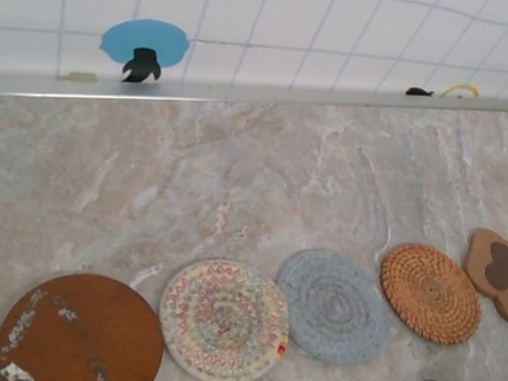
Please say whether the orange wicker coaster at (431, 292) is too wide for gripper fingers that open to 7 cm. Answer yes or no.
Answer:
Yes.
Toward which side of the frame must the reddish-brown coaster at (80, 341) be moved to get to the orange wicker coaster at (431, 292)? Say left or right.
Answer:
right
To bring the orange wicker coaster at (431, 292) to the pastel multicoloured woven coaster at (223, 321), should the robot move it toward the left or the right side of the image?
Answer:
left
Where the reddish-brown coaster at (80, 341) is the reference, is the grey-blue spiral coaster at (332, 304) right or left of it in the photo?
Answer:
right
